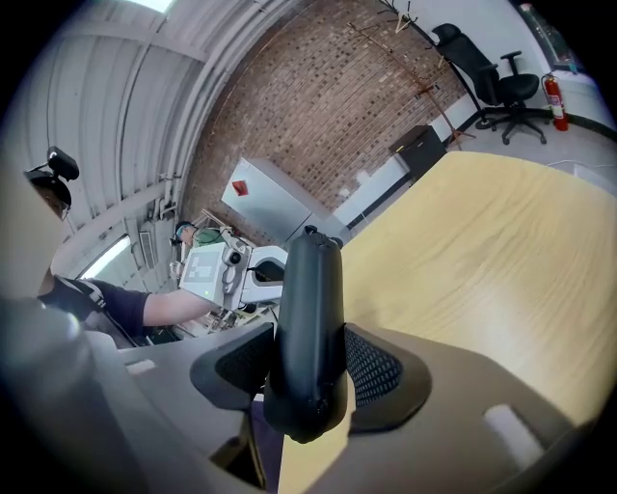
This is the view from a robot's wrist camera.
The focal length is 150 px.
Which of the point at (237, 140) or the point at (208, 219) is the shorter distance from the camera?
the point at (237, 140)
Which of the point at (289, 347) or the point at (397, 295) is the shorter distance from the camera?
the point at (289, 347)
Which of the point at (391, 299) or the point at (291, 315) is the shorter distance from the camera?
the point at (291, 315)
